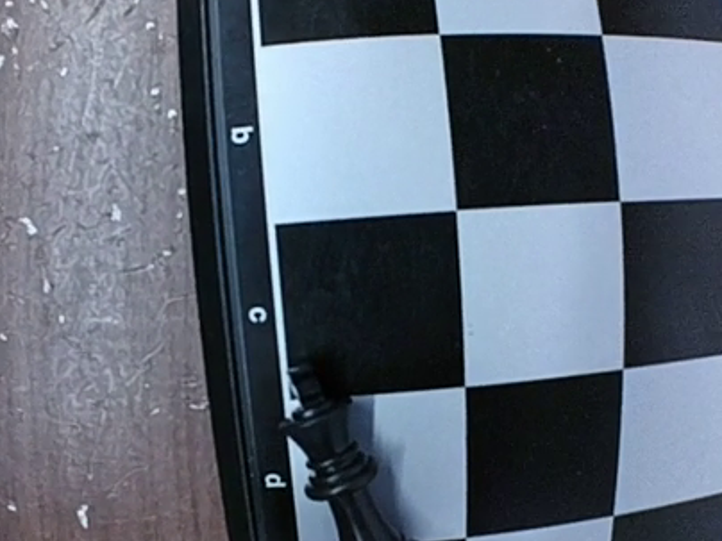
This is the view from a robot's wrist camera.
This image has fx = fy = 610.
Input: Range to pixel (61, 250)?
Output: In camera coordinates, pixel (61, 250) has a depth of 11.9 cm.
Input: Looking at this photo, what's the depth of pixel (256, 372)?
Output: The z-distance from the camera to pixel (256, 372) is 10.6 cm.
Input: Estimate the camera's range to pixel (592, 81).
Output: From where the picture was taken, pixel (592, 81) is about 10.3 cm away.
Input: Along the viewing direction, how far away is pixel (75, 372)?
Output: Pixel (75, 372) has a depth from the camera of 12.2 cm.
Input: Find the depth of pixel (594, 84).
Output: Measured from the camera, pixel (594, 84) is 10.3 cm away.
